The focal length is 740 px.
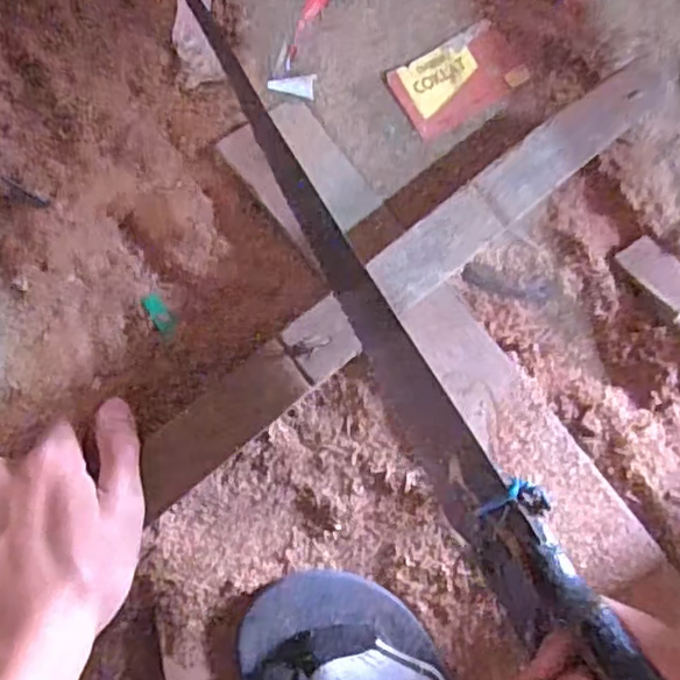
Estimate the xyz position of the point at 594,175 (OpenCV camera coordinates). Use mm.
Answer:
(176, -114, 519)

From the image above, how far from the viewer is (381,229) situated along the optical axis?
486 mm

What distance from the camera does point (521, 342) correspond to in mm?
495

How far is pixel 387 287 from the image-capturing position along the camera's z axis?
423 mm

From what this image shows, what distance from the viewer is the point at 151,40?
0.474m

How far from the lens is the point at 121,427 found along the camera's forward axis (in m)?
0.368

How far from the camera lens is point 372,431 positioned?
1.537 feet

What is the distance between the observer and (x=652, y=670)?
298 mm

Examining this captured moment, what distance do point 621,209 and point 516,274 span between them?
0.086m

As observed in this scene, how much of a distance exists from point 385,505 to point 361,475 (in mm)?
24

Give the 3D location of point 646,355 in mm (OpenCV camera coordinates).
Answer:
(202, 10, 492)

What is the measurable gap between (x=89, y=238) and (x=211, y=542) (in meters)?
0.207

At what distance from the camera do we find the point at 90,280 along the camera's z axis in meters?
0.457

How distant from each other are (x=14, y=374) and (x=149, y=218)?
13.0cm

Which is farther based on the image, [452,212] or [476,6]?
[476,6]

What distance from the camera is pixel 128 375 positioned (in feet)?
1.520

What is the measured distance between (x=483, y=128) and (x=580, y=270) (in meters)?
0.117

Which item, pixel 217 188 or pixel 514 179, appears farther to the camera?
pixel 217 188

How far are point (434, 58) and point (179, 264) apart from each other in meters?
0.218

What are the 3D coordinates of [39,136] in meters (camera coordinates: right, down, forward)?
(-0.193, -0.131, 0.469)

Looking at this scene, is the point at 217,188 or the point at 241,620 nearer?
the point at 241,620
